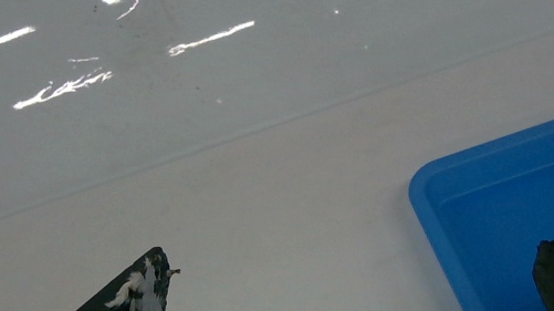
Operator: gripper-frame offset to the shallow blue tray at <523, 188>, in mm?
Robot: 166 millimeters to the right, 140 millimeters down, 236 millimeters forward
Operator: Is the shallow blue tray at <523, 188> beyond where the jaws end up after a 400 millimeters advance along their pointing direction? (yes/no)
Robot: No
